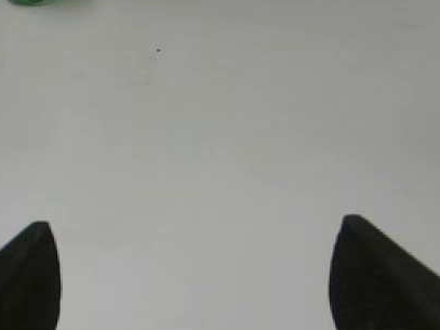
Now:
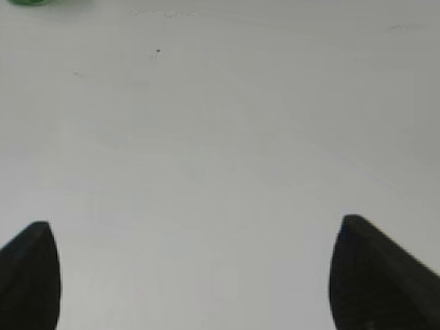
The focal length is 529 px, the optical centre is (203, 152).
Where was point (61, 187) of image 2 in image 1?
[60, 187]
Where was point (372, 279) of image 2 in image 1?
on the gripper
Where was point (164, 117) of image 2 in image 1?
[164, 117]
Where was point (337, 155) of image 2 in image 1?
[337, 154]
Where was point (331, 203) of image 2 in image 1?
[330, 203]
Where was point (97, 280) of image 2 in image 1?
[96, 280]
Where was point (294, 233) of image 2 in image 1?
[293, 232]
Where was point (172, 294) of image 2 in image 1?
[171, 294]
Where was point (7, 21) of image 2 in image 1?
[6, 20]
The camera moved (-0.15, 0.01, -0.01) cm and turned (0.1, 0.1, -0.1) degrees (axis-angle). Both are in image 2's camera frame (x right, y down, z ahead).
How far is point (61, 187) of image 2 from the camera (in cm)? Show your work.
Match in image 1: (60, 187)
Lens distortion: small
Without the rotation = (60, 187) rotated by (-0.1, -0.1, 0.1) degrees = (59, 188)
Disparity in x = 59 − 61 = -2 px, too small to triangulate
Depth ≈ 38.5 cm
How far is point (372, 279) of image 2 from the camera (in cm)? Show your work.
Match in image 1: it moves with the camera, so can't triangulate
Depth ≈ 10.0 cm
